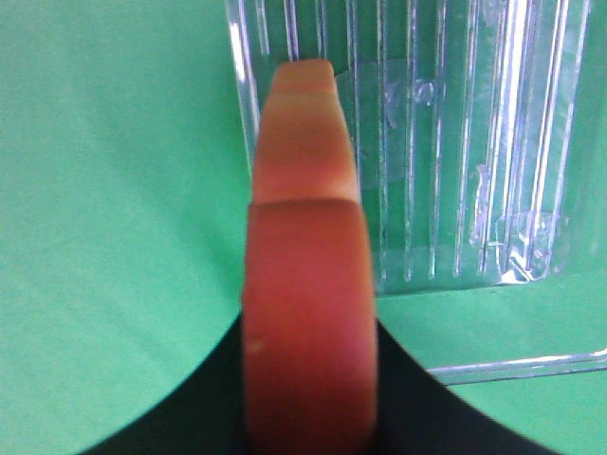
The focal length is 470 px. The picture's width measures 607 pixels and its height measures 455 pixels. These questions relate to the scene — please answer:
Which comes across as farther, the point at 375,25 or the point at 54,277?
the point at 54,277

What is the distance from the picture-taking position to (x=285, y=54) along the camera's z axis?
0.17 meters

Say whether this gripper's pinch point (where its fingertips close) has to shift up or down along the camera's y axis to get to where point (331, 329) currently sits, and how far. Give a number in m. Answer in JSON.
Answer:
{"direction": "up", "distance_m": 0.016}

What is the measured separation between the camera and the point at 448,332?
22.8cm

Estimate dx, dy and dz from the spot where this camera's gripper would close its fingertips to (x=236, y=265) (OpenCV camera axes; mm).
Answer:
(-29, -6, 86)

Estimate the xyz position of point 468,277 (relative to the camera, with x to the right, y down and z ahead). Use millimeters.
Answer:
(77, 32, 216)

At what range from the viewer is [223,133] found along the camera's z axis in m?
0.18

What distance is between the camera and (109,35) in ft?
0.55

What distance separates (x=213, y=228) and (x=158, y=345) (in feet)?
0.22

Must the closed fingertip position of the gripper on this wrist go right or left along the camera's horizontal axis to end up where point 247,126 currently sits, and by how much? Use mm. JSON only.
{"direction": "left", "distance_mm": 21}

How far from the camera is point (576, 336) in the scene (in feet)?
0.77

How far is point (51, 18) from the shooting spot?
16.4cm

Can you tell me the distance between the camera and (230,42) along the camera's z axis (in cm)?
17.0

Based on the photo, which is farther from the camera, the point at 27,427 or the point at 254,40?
the point at 27,427

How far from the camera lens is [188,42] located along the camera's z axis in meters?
0.17

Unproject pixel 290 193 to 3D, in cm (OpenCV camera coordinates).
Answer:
(-0.2, -0.2, 6.6)

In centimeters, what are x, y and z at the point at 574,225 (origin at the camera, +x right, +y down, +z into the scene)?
(12.0, 0.8, 20.8)

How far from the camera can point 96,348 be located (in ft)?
0.72

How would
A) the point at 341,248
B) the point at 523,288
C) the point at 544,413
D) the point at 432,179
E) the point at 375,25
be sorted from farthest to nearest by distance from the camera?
the point at 544,413 > the point at 523,288 > the point at 432,179 > the point at 375,25 > the point at 341,248

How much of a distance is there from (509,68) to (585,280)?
11.0cm

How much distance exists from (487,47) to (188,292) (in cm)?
15.9

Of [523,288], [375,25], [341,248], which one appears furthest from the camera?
[523,288]

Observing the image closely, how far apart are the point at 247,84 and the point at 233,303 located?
0.325 feet

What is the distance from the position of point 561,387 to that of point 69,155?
0.26 meters

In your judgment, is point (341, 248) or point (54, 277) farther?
point (54, 277)

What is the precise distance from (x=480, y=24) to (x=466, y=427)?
151 mm

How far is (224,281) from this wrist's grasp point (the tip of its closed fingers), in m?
0.10
